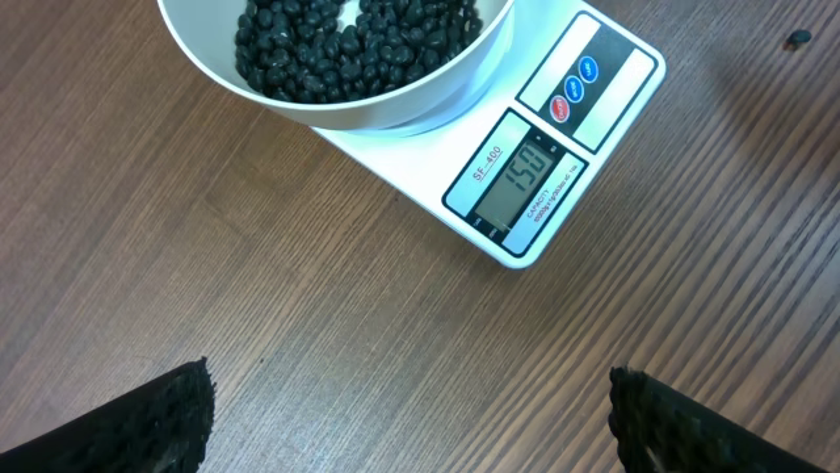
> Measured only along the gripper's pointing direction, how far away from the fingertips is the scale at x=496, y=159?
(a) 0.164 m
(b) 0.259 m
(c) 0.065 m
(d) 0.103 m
a
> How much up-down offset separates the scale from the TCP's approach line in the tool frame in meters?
Up: 0.006 m
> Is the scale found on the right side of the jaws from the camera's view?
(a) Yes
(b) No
a
